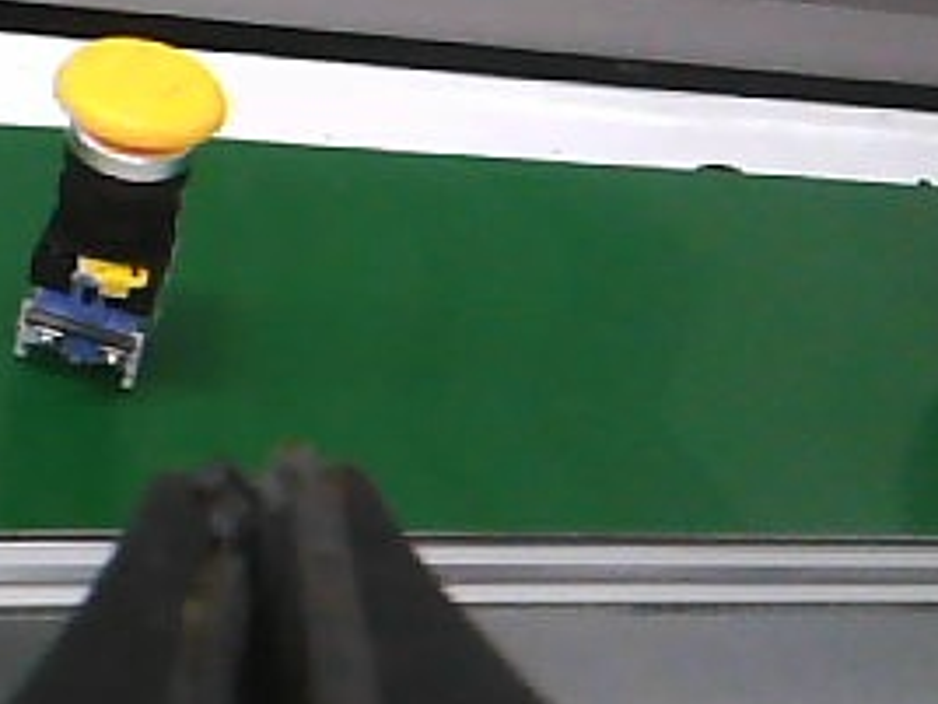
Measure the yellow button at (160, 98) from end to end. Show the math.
Actual span ≈ 3.6 cm
Endpoints: (61, 98), (225, 98)
Span in the image = 225 − 61 = 164 px
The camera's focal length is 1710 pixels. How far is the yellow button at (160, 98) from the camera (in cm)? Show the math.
Depth = focal length × actual span ÷ span in the image = 1710 × 3.6 ÷ 164 = 37.5 cm
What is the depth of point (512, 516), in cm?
39.4
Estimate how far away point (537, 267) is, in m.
0.474
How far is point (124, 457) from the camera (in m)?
0.384
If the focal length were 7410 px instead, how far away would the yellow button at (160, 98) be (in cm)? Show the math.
Depth = focal length × actual span ÷ span in the image = 7410 × 3.6 ÷ 164 = 162.7 cm
